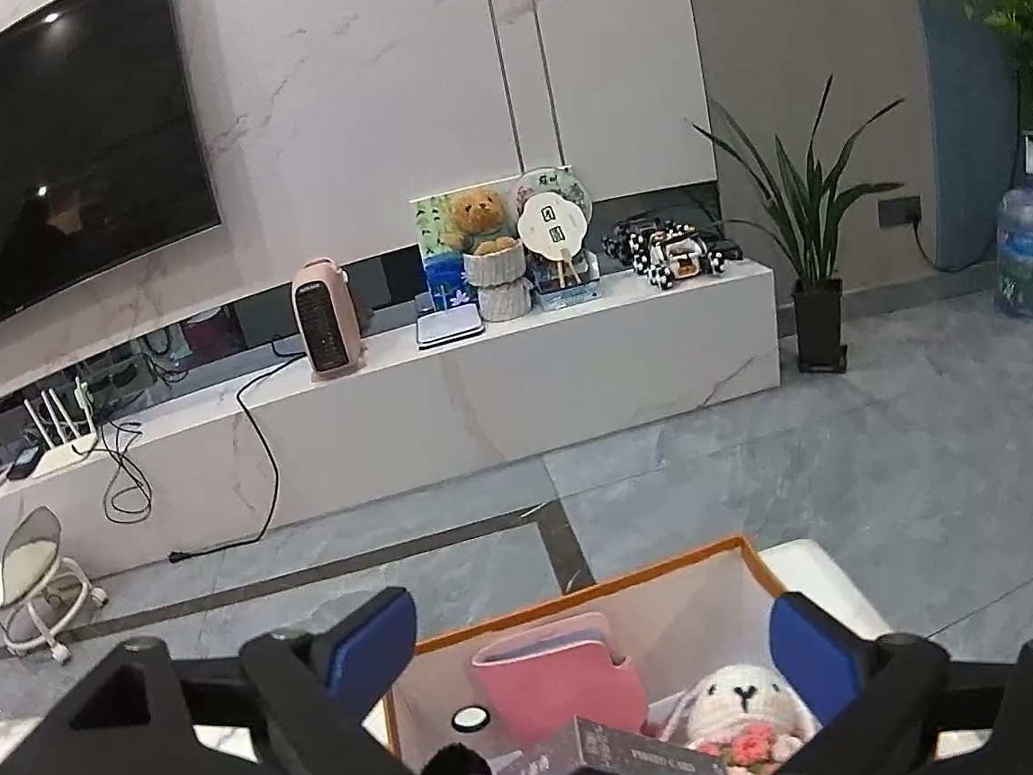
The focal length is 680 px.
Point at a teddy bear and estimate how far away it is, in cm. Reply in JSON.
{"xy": [480, 230], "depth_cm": 145.8}
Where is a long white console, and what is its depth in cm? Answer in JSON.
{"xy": [634, 356], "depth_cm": 151.5}
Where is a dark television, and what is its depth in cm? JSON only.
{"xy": [79, 116], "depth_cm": 105.2}
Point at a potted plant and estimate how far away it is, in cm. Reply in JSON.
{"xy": [804, 202], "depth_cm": 153.2}
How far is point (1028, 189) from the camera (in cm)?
164.3
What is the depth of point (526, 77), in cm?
142.0
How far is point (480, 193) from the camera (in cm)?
144.5
